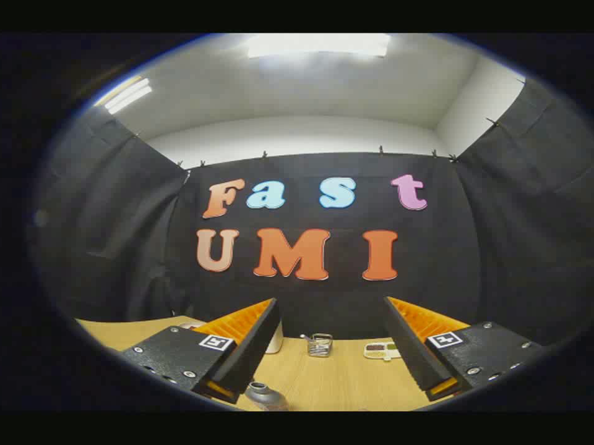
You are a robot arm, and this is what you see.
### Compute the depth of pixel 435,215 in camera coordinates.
roughly 90.2 cm

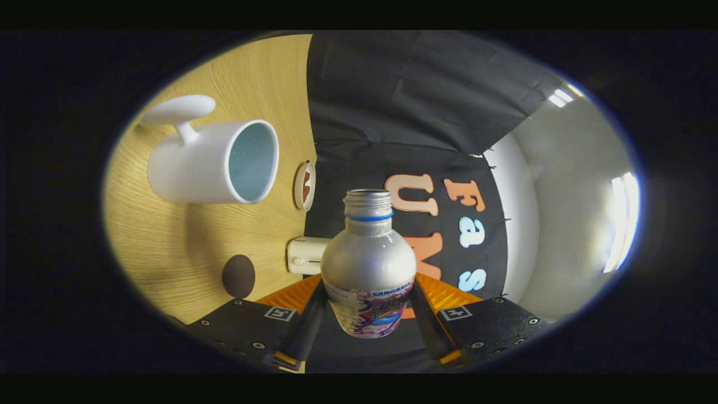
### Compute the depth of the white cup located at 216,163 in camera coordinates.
roughly 5.9 cm

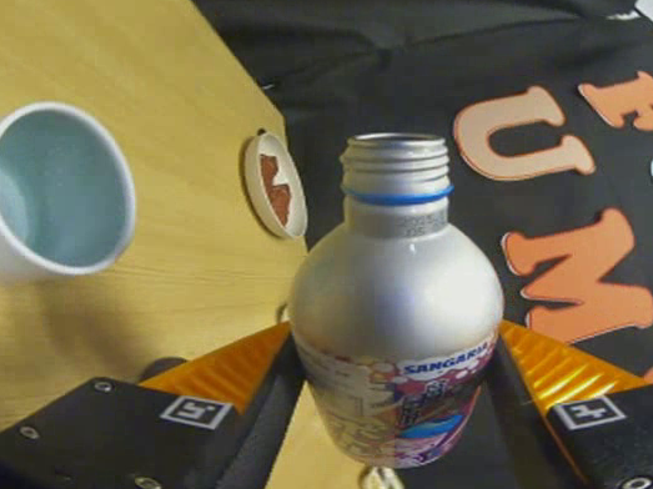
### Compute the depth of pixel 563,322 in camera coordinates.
roughly 77.6 cm

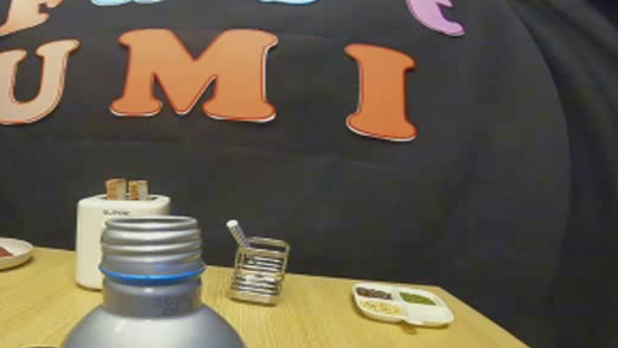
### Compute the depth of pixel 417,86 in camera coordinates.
roughly 94.9 cm

